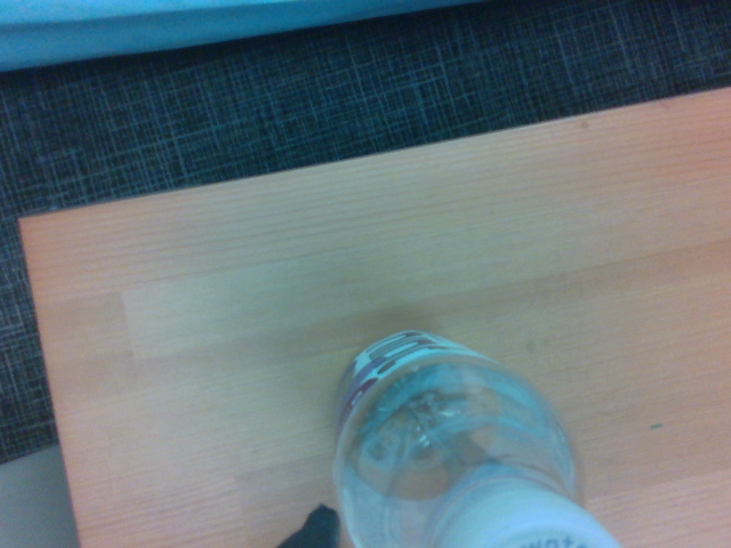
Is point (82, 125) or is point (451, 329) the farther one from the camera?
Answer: Point (82, 125).
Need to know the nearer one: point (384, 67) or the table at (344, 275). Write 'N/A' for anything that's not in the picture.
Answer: The table at (344, 275).
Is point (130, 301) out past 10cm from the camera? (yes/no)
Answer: Yes.
